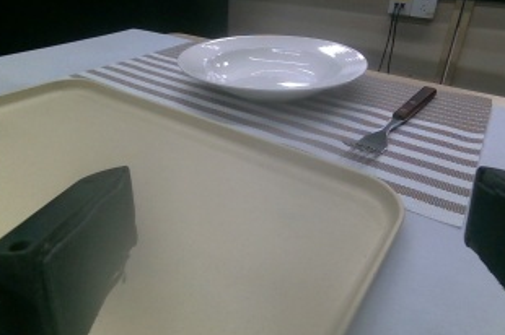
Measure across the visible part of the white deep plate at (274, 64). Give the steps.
True size ~ 19.4 cm
Edges: (181, 68), (365, 68)
Apparent size = 365 - 181 = 184 px
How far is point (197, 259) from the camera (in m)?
0.19
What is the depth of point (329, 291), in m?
0.17
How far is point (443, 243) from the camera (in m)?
0.20
